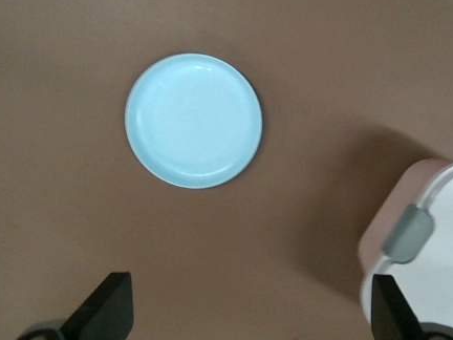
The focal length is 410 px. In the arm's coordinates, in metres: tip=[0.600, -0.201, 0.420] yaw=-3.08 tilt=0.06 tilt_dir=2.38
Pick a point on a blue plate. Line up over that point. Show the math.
Blue plate: pixel (193, 112)
Where the gripper would land: (257, 148)
Offset right in the picture ≈ -0.088 m
Offset up in the picture ≈ 0.052 m
Picture right, in the arm's axes = (cos(yaw), sin(yaw)) = (cos(-3.08), sin(-3.08)) = (-0.998, -0.062)
Picture up, in the arm's axes = (-sin(yaw), cos(yaw)) = (0.062, -0.998)
Move = offset right × picture right + offset up × picture up = -0.088 × (-0.998, -0.062) + 0.052 × (0.062, -0.998) = (0.091, -0.046) m
Target = tip + move = (0.600, -0.201) + (0.091, -0.046) = (0.691, -0.247) m
Length of the move = √(0.091² + (-0.046)²) = 0.102 m
Lined up before the move (within 0.02 m)? 0.102 ≥ 0.02, so no
